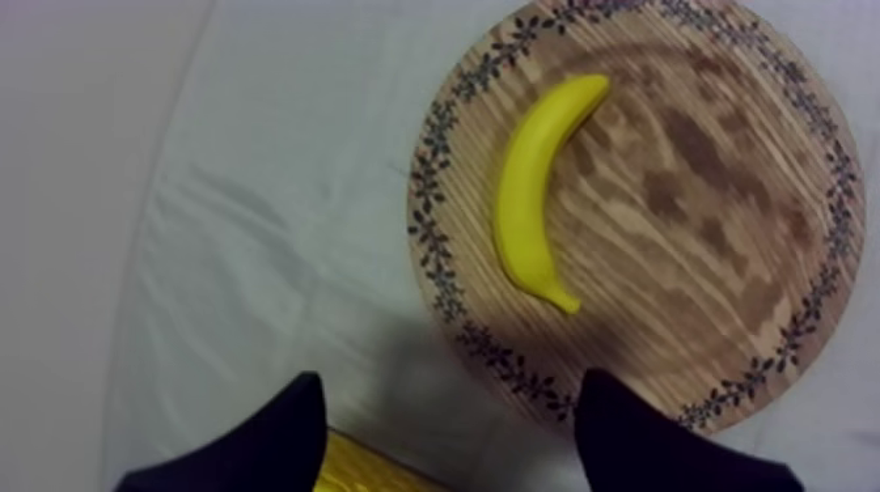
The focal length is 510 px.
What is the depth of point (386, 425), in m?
0.391
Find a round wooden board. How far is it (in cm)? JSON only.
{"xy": [714, 196], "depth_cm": 30.5}
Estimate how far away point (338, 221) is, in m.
0.403
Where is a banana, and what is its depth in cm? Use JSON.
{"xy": [533, 194], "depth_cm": 32.5}
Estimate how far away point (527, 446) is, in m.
0.355
